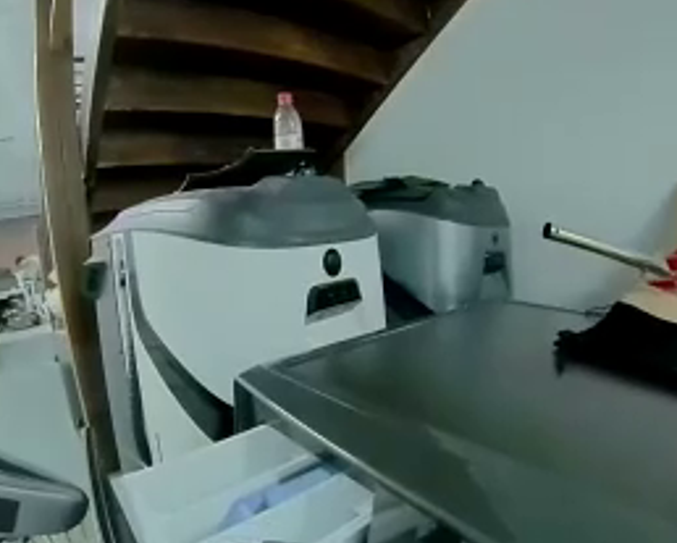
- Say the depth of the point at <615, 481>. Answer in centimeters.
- 18.3 centimeters.
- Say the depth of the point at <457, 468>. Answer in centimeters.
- 20.4 centimeters.
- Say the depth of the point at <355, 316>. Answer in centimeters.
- 80.4 centimeters.
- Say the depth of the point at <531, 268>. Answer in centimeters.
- 150.8 centimeters.
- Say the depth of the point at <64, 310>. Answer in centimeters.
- 130.2 centimeters.
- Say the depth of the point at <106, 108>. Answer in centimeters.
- 119.3 centimeters.
